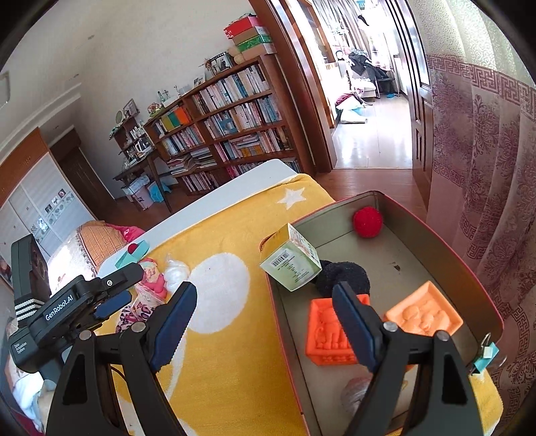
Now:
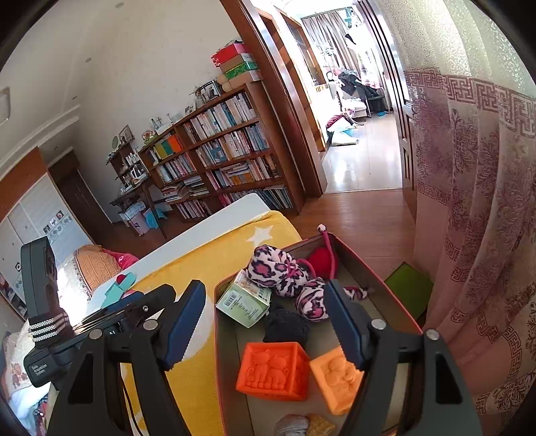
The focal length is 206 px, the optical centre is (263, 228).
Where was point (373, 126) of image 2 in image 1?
[381, 107]
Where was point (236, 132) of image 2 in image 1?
[247, 104]
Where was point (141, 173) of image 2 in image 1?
[146, 146]
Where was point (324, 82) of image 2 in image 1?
[333, 61]
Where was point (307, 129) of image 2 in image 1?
[319, 104]
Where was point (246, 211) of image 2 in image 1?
[270, 175]
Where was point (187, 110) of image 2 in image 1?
[196, 82]
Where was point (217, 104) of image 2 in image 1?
[229, 75]
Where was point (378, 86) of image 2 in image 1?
[388, 68]
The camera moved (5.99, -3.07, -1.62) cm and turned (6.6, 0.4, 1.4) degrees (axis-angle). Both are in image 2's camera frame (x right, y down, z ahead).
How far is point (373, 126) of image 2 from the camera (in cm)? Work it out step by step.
Match in image 1: (381, 107)
Lens distortion: too large to triangulate
Depth by eye ≈ 291.1 cm
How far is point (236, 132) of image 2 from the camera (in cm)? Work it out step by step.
Match in image 1: (247, 104)
Lens distortion: too large to triangulate
Depth by eye ≈ 146.7 cm
